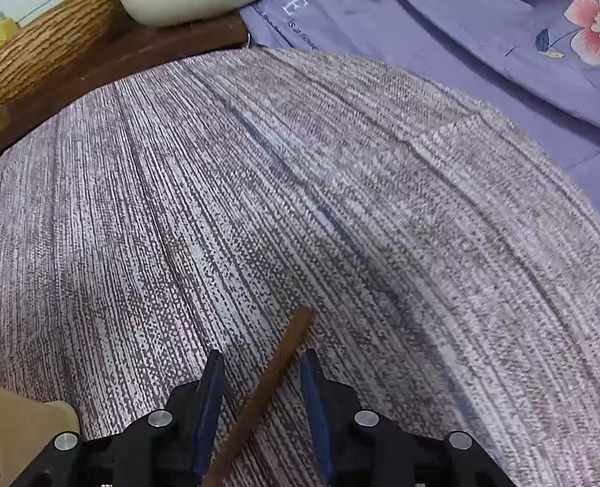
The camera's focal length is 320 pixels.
range to the point at (195,305):
145 mm.
the point at (132,283) vs the point at (504,331) farther:
The point at (132,283).
sensor-to-point at (11,233) distance:
192 mm.
the point at (218,223) camera range:
171 mm.
est. distance the point at (132,283) to the point at (504,331):
192 mm.
the point at (27,337) distance from lens:
139 mm.
3D distance between the point at (356,147) and the point at (11,233):
287 mm.
